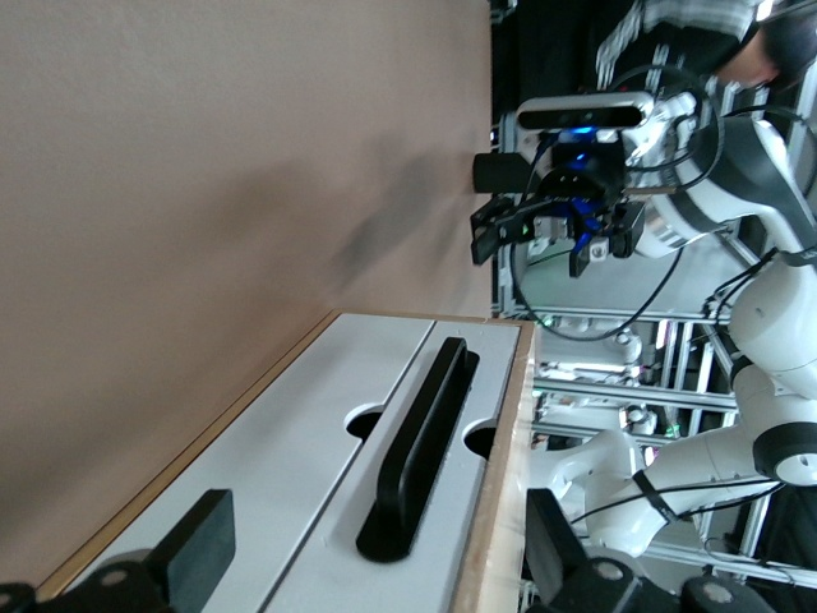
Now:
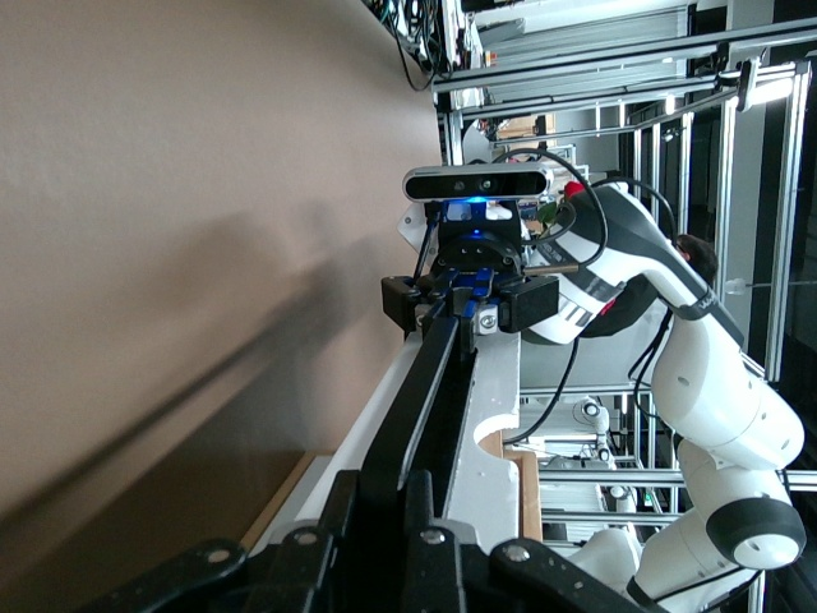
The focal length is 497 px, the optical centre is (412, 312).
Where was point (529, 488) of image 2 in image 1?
[522, 346]
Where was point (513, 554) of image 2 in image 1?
on the gripper
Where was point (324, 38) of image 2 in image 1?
out of view
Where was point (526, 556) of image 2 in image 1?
on the gripper
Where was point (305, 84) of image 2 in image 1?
out of view
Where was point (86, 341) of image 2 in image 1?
[156, 164]
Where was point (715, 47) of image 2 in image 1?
out of view
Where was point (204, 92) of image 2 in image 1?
out of view
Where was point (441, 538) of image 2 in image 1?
on the gripper
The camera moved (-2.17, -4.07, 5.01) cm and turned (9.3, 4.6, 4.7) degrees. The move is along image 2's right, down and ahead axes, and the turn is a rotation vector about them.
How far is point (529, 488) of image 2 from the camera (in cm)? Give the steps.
Same point in image 1: (522, 346)
Lens distortion: small
With the camera's turn undone = (522, 346) rotated by (-9.3, -4.6, -4.7) degrees = (489, 420)
Disparity in y = 420 - 488 = -68 px
Pixels from centre = 420 - 312 = 108 px
Depth = (focal length * move down - pixels from centre * move ahead) / disparity = (497 * (-4.07) - 108 * 5.01) / (-68) = (-2022.79 - 541.08) / (-68) = -2563.87 / (-68) = 37.7 cm
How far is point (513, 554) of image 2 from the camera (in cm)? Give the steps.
Same point in image 1: it moves with the camera, so can't triangulate
Depth ≈ 10.8 cm
